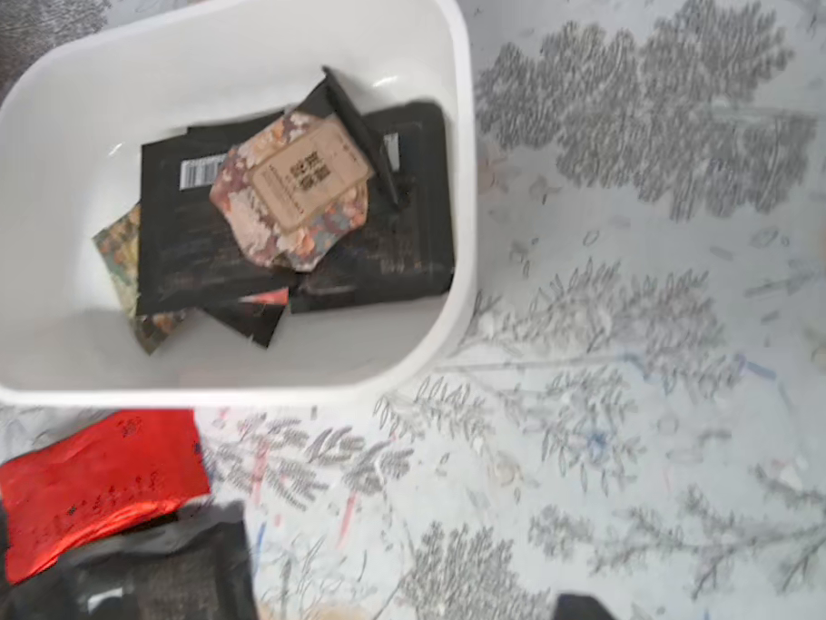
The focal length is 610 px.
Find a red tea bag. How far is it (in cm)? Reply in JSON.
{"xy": [114, 476], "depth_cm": 28.5}
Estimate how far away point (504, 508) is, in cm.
23.9
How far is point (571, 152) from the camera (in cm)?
25.9
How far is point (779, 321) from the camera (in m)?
0.218
